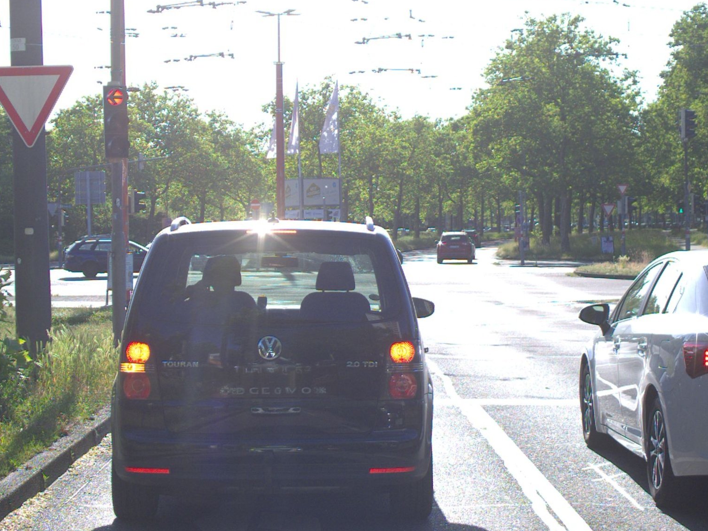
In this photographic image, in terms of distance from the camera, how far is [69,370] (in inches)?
533

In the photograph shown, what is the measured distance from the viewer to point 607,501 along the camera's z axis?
9.47 m

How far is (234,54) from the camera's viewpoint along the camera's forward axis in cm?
3265

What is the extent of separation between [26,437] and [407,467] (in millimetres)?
3810

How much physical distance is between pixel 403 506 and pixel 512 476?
80.0 inches

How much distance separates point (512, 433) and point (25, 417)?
3.81m

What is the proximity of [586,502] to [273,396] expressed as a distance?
234 centimetres

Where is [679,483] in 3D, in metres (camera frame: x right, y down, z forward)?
(1.79, 1.19, 8.83)

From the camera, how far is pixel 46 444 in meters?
10.7

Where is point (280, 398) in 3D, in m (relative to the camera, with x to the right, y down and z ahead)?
(-0.37, 0.66, 8.02)

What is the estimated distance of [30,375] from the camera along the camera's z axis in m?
12.7

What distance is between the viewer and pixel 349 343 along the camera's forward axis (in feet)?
26.1

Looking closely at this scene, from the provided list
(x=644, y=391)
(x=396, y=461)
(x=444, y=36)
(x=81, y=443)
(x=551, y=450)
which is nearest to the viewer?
(x=396, y=461)

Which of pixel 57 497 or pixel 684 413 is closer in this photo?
pixel 684 413

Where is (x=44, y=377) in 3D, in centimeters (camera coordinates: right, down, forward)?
(-266, 95, 1365)

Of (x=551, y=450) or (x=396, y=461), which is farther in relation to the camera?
(x=551, y=450)

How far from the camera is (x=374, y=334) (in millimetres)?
7936

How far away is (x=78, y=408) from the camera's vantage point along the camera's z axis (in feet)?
41.9

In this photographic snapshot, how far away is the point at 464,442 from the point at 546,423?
158 centimetres

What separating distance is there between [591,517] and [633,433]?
1.69 metres

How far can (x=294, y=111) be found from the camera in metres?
79.3

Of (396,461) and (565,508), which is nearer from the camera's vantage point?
(396,461)

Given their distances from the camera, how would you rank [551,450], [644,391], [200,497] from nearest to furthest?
[200,497]
[644,391]
[551,450]
